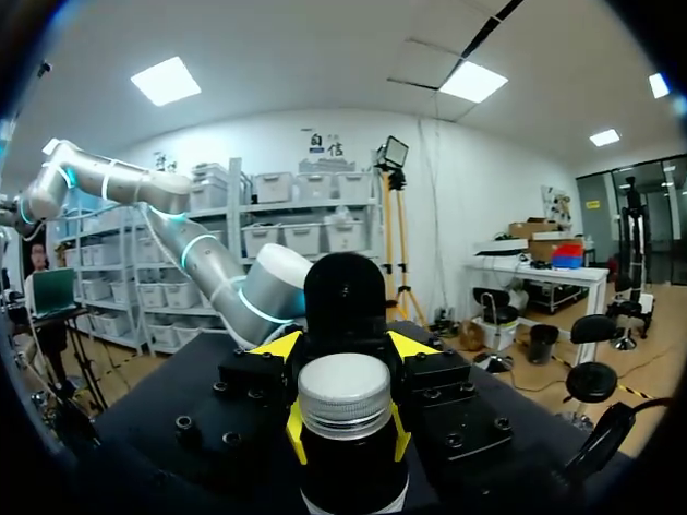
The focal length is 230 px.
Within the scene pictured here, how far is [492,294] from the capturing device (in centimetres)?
125.4

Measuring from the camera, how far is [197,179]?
154.3 cm

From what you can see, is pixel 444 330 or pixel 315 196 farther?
pixel 444 330

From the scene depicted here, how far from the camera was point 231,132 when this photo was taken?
204.7 centimetres

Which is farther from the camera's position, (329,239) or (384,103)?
(384,103)

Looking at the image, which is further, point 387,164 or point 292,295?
point 387,164

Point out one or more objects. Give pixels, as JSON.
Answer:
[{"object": "cap", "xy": [344, 395]}]

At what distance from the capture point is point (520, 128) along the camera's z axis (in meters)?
2.133

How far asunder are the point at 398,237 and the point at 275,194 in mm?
1250

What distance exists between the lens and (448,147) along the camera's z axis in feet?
7.723

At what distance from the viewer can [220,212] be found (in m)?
1.588

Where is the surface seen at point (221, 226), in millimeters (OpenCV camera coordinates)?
(-1114, -281, 1885)

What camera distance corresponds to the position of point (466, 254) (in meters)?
2.395

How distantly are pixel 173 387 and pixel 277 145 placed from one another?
234.4 centimetres

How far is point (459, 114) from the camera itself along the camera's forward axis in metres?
2.158

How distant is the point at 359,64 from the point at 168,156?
2.315 m

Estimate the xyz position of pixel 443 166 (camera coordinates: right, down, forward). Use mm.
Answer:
(1156, -1056, 2344)

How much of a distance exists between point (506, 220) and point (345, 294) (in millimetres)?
3193
